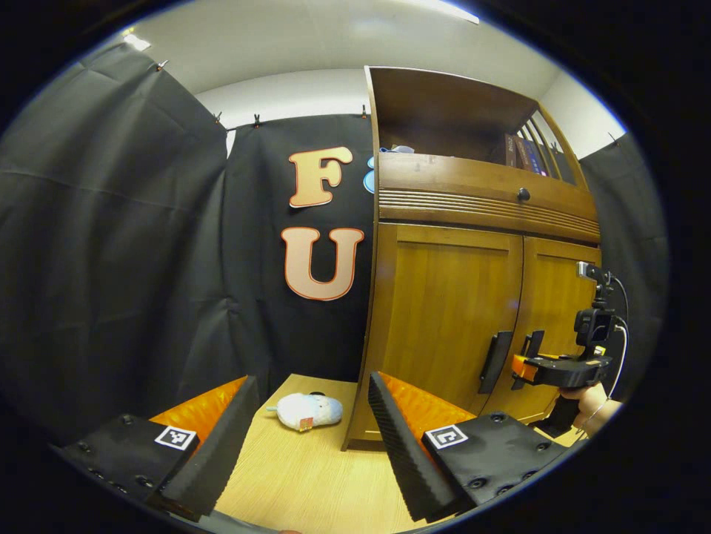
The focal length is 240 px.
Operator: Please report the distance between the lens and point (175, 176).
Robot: Depth: 639 millimetres.
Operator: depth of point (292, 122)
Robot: Around 981 millimetres.
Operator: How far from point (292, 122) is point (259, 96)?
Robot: They're about 437 millimetres apart.
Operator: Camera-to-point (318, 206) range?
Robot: Depth: 935 millimetres.
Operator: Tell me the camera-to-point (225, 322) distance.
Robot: Approximately 852 millimetres.
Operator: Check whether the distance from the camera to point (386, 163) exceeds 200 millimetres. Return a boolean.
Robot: true
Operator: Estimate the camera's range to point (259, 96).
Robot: Close to 1015 millimetres.
